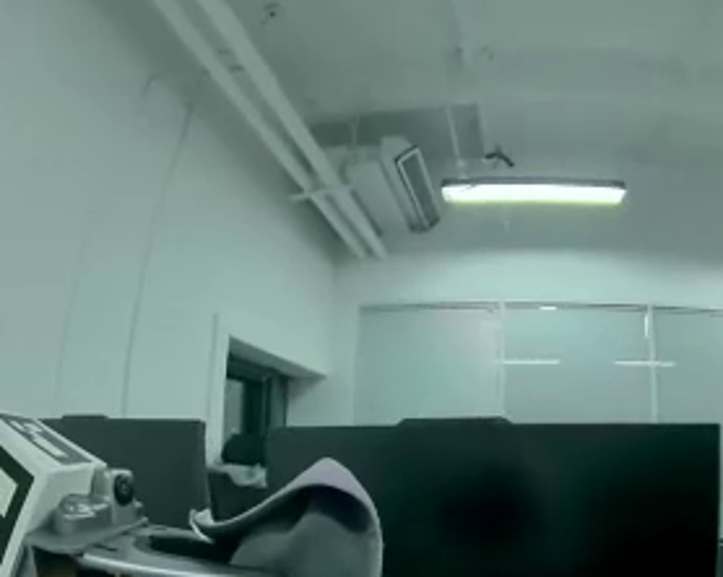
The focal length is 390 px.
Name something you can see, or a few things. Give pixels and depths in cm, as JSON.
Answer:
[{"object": "cloth", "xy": [302, 552], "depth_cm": 17.9}]

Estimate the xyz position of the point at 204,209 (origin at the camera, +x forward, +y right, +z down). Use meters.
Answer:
(2.321, -0.840, -0.441)

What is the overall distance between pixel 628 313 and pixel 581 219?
91.1cm

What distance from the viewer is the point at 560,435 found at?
31.2 centimetres

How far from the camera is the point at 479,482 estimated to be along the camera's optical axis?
33.8 cm

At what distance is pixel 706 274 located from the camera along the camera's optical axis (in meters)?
2.493

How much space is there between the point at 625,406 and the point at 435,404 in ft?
4.867

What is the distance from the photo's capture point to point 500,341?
2924mm

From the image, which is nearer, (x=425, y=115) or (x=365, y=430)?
(x=365, y=430)

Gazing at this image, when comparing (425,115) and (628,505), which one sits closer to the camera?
(628,505)

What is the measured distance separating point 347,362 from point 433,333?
29.03 inches

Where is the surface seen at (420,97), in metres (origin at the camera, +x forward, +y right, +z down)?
(2.871, 0.326, -1.341)

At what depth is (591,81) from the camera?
234.8 cm

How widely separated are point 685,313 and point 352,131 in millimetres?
2923

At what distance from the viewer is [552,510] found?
287mm

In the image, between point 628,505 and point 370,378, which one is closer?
point 628,505

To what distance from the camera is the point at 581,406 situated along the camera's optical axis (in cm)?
249.0

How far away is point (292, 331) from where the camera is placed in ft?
9.805
